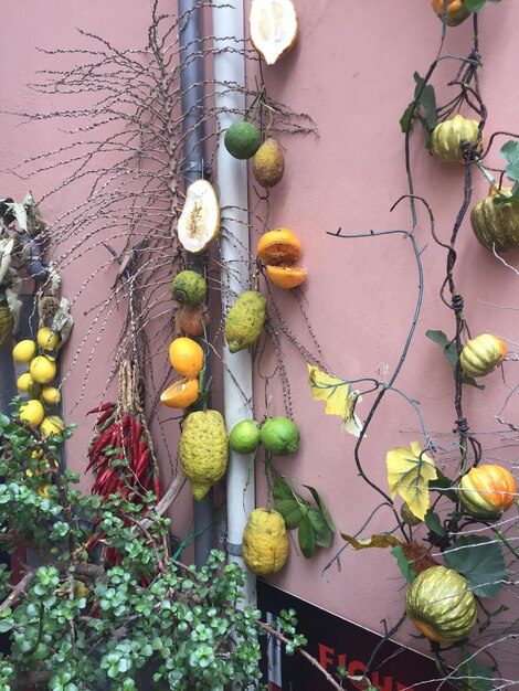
- What width must the gripper clear to close on the halved lemon at 199,218?
- around 0.07m
- What distance separates the small squash at 441,605 from the camera?
- around 1.25m
- I'm curious how wide the orange fruit at 278,247 is.
- around 0.08m
- Give me the range from the camera to the string of red chili peppers.
- around 1.63m
- Compute the real length of the yellow lemon at 265,542.
- around 0.12m
- Could you tell me the width of the string of red chili peppers?
- around 0.13m
- Tell me which is bigger: the halved lemon at 199,218 or the string of red chili peppers.
- the string of red chili peppers
